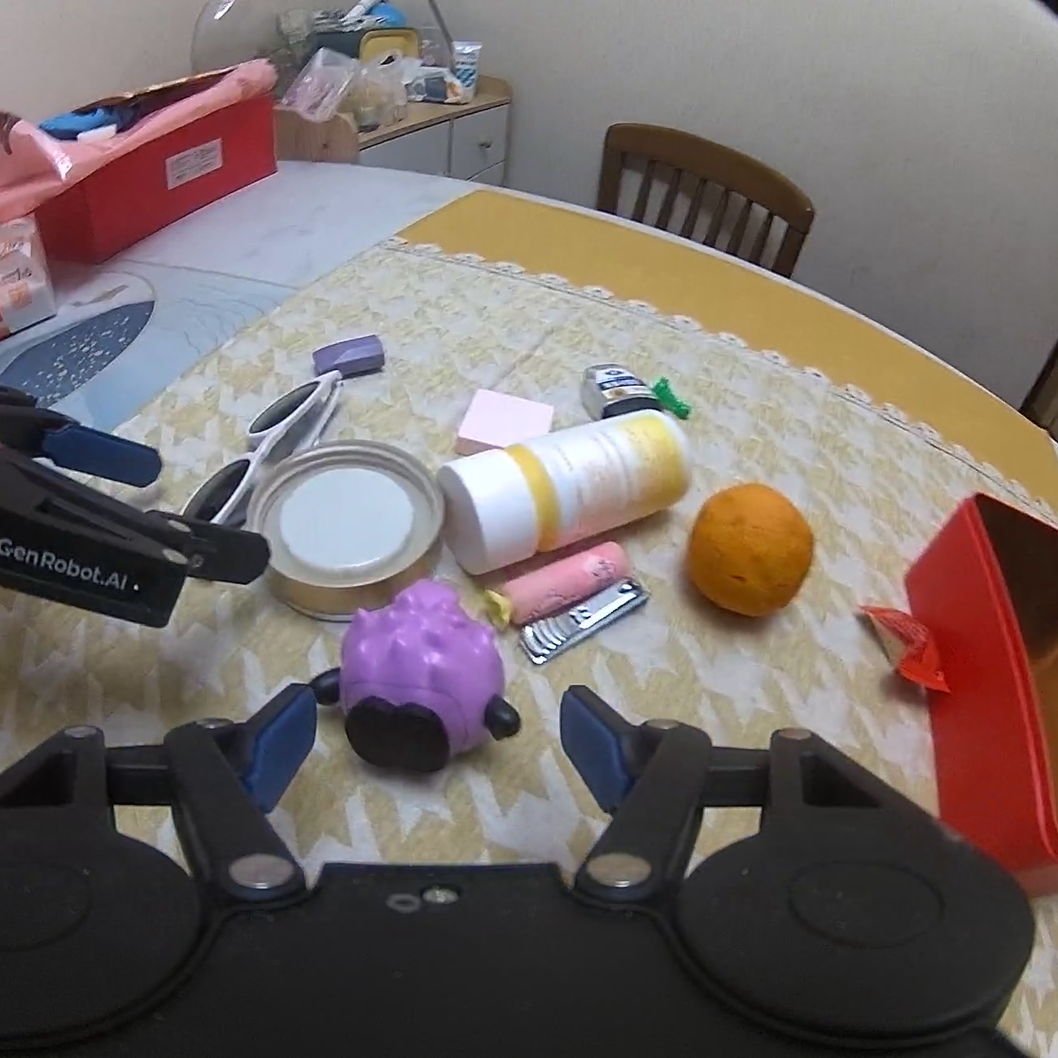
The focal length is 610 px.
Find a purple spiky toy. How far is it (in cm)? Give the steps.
Pixel: (416, 684)
Edges: (378, 609), (451, 758)
Size in pixels = sqrt((451 - 378)**2 + (758 - 609)**2) = 166 px
Actual size ~ 4.9 cm
Distance from the camera = focal length * actual size / size in pixels = 610 * 4.9 / 166 = 18.0 cm
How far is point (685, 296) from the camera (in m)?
0.42
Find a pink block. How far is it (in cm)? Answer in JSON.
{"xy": [497, 420], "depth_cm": 29.1}
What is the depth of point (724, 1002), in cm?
3.7
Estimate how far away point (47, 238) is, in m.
0.44
